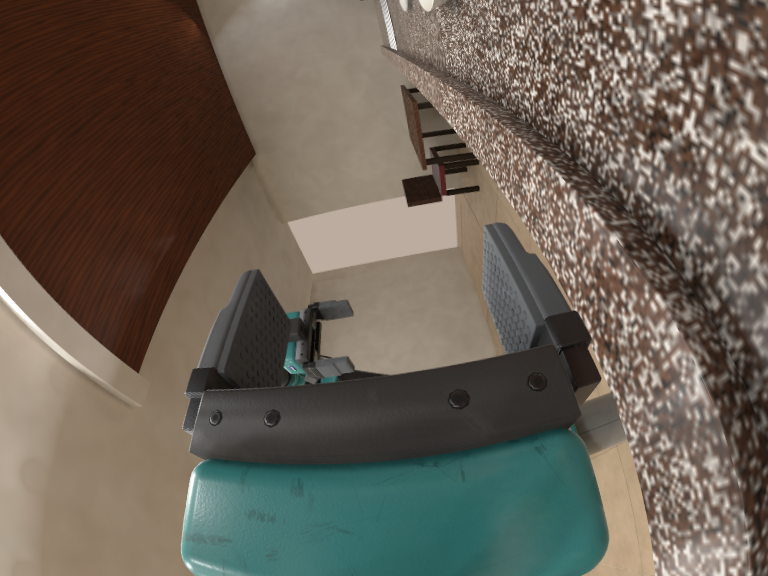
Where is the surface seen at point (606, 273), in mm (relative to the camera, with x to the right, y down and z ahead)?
(165, -11, 182)

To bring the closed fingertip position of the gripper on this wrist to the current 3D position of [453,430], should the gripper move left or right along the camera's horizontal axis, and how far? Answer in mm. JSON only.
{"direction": "right", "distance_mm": 18}

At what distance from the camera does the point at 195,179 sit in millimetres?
2609

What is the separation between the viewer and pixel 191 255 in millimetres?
2634

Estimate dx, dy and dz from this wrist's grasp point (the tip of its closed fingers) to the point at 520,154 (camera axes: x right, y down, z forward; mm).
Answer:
(155, -145, 160)

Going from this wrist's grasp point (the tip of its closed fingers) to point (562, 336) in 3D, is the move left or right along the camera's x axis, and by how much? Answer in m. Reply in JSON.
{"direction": "right", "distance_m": 0.050}

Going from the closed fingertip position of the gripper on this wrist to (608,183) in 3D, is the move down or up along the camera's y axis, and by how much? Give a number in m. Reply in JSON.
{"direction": "up", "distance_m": 0.084}

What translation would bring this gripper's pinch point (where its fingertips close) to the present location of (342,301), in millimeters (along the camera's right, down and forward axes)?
(-65, 26, 366)

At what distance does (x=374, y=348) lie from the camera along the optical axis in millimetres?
5014

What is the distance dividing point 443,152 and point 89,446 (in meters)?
5.317

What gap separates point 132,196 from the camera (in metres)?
1.742

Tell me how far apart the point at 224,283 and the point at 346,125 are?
9.042ft

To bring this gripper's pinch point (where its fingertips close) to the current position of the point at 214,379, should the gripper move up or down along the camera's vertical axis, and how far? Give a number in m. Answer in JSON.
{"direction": "down", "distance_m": 0.033}

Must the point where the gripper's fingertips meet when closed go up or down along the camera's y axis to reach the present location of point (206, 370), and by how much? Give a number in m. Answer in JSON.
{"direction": "down", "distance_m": 0.031}

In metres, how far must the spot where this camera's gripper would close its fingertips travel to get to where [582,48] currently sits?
0.258

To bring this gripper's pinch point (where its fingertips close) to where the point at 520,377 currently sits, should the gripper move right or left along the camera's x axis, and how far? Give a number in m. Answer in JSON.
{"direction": "right", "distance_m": 0.033}

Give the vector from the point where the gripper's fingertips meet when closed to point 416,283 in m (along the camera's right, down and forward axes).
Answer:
(0.628, -0.083, 5.663)

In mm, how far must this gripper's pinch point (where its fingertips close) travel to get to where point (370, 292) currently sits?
5749

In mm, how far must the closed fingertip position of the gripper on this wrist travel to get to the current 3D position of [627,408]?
208

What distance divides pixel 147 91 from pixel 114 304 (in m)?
1.974
